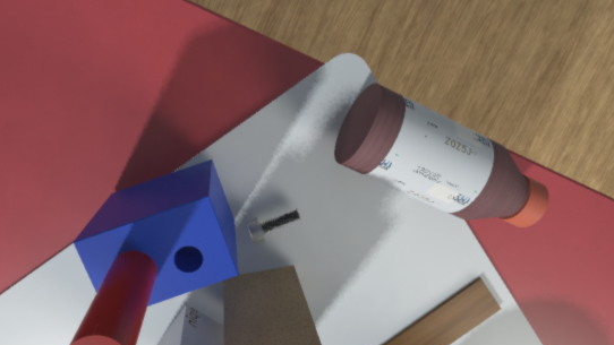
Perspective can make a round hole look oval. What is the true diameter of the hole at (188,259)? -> 0.013m
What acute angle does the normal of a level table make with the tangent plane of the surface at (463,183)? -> 79°
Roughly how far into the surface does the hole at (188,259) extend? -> 0.018m
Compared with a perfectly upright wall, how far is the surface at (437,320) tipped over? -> 90°
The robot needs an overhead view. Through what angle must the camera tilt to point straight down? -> 18°
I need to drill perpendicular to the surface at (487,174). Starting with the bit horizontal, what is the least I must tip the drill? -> 77°
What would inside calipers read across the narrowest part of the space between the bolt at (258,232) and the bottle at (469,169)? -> 0.040m
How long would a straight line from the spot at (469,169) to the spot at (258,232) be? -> 0.124m
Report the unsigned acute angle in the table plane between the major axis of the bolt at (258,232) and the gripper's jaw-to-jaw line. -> 22°
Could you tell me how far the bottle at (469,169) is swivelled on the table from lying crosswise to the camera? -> 26°
